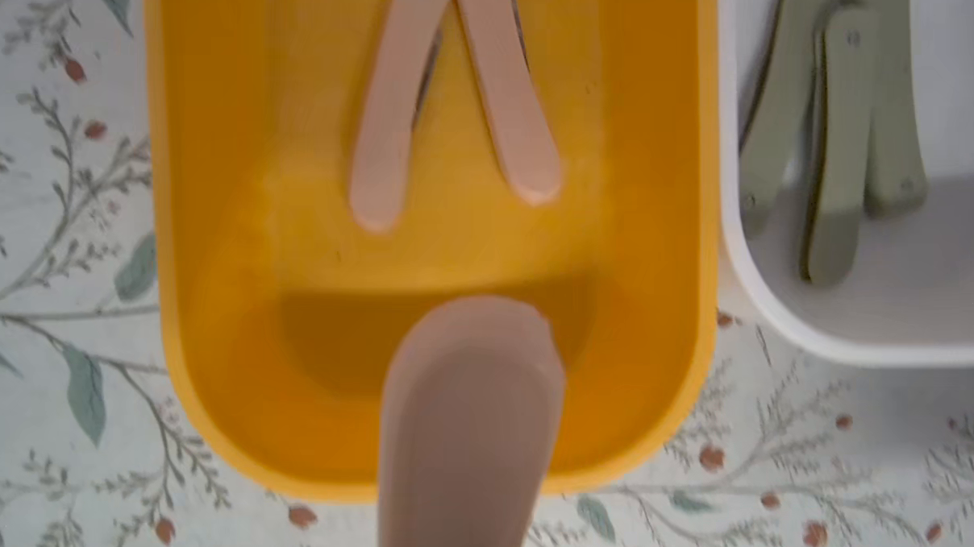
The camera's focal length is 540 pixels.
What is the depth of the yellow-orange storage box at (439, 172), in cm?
15.5
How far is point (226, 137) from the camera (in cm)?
18.9
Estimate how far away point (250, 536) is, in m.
0.23
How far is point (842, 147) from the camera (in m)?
0.21
